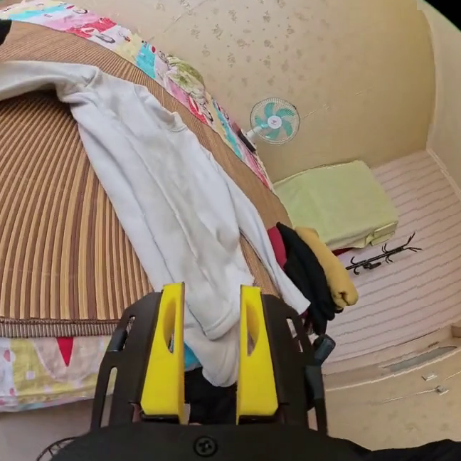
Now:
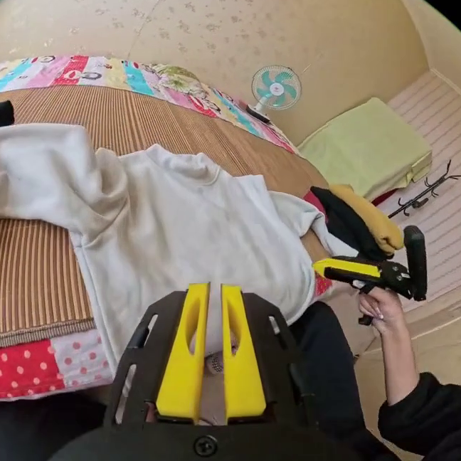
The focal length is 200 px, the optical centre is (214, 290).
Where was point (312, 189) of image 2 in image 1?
[278, 225]
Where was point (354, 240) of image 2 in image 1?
[309, 289]
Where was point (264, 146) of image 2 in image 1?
[243, 169]
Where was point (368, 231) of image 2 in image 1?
[326, 282]
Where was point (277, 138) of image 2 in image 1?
[257, 168]
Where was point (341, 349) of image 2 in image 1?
hidden
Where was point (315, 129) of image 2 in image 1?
[294, 173]
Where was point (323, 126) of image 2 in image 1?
[302, 172]
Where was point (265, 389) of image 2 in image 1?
on the gripper
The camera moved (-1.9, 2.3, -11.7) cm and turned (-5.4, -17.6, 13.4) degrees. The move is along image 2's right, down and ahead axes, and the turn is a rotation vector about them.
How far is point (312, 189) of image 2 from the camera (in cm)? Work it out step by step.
Same point in image 1: (278, 225)
Lens distortion: too large to triangulate
Depth by eye ≈ 90.3 cm
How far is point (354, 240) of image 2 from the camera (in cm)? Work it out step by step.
Same point in image 1: (309, 289)
Lens distortion: too large to triangulate
Depth by eye ≈ 74.3 cm
